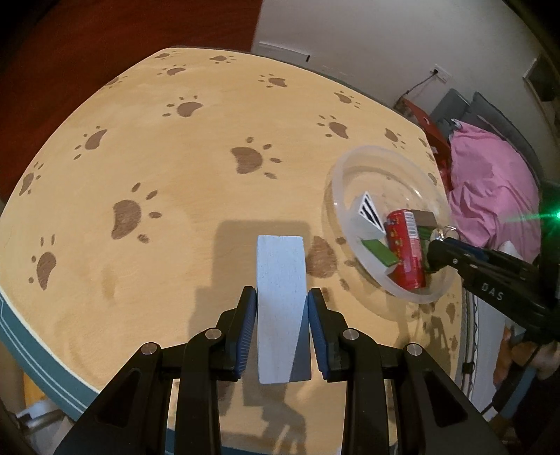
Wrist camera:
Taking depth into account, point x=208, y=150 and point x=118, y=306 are eight inches apart.
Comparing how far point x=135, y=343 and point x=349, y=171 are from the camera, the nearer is point x=135, y=343.
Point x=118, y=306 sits six inches from the camera.
